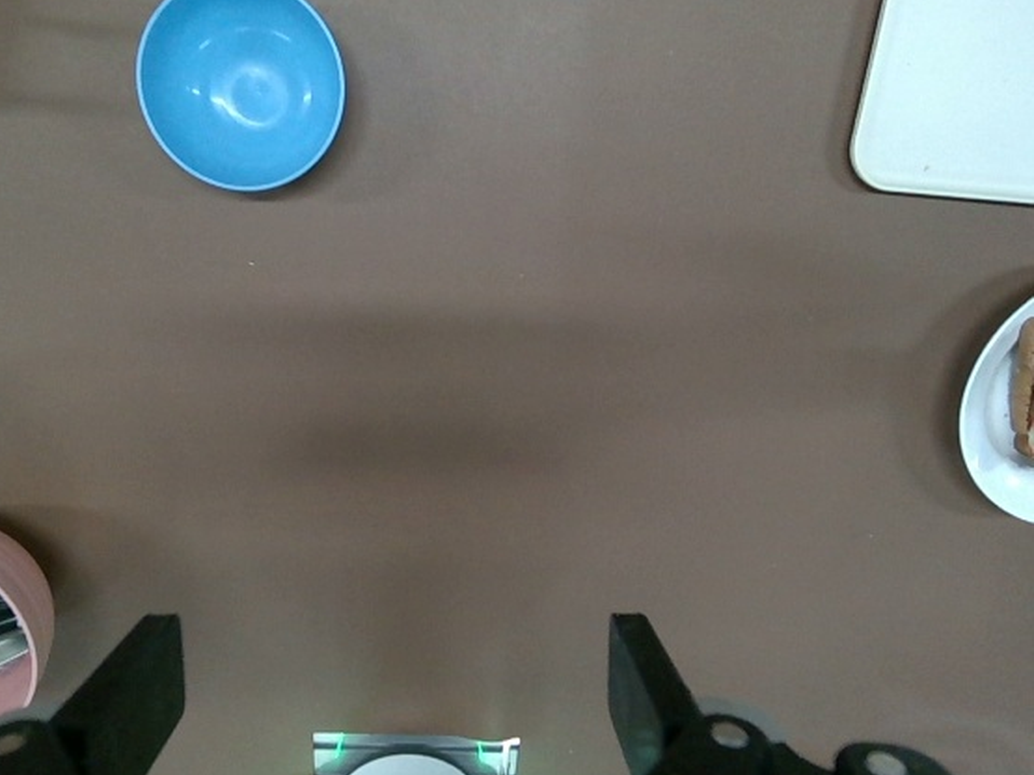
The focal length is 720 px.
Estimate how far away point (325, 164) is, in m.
0.529
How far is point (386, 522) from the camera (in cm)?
60.9
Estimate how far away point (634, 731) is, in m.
0.128
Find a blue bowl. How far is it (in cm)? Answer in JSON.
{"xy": [241, 86], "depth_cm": 50.1}
